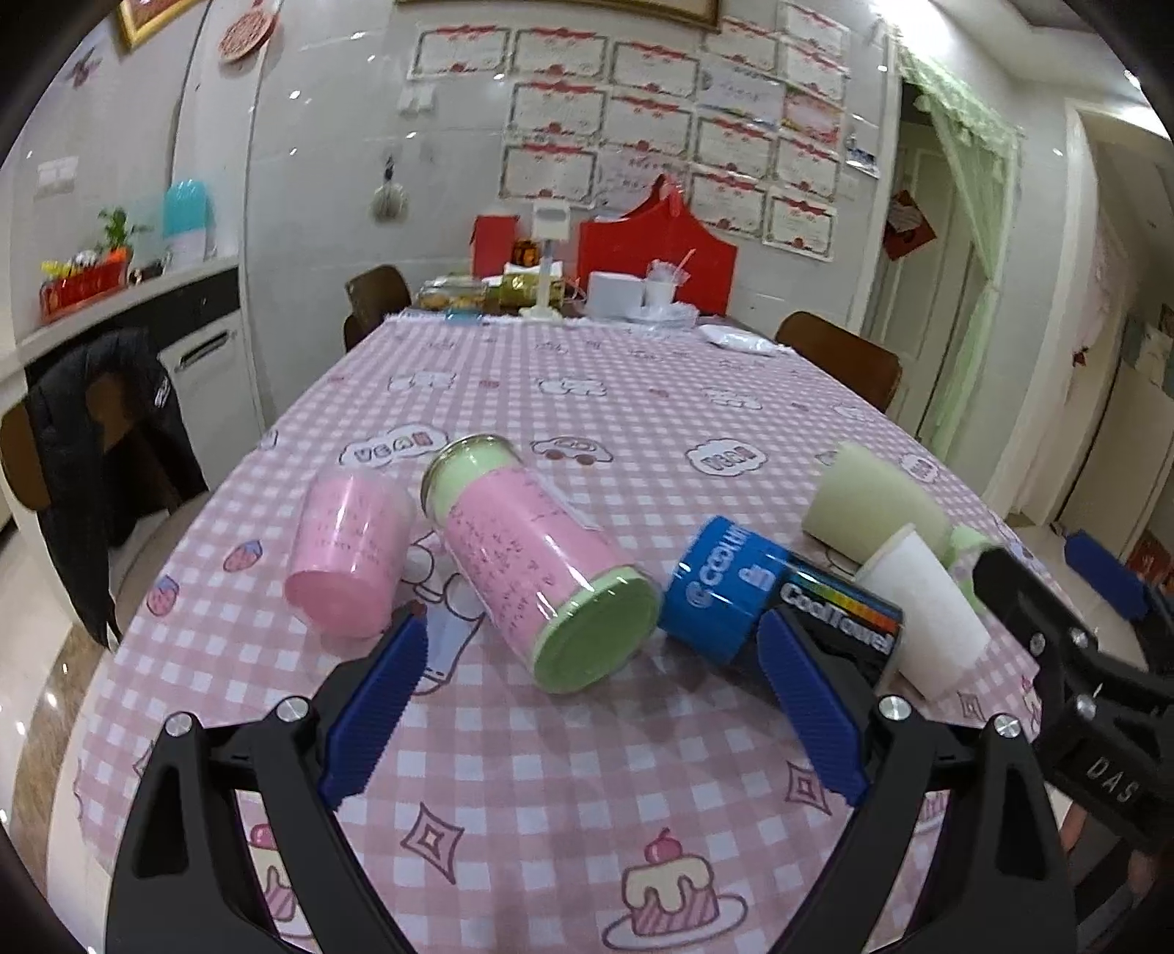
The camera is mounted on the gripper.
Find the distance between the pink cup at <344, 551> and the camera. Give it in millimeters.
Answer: 177
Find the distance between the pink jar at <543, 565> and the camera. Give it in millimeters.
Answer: 174
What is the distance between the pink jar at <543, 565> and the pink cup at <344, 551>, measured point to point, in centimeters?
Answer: 9.0
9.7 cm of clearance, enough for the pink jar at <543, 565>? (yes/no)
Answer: Yes.
